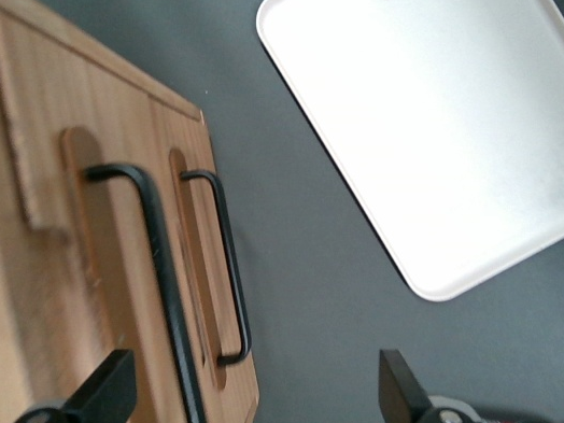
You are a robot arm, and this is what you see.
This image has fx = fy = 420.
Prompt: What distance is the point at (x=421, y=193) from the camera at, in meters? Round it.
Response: It's 0.46 meters away.

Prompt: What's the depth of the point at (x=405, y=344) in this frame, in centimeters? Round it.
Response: Estimated at 47 centimeters.

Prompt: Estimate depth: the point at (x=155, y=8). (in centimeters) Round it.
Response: Around 48 centimeters.

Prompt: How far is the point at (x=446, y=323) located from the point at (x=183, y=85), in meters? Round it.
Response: Around 0.40 meters, point to point.

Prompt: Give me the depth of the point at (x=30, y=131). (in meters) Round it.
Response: 0.17 meters from the camera.

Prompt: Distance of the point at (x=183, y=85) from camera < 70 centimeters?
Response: yes

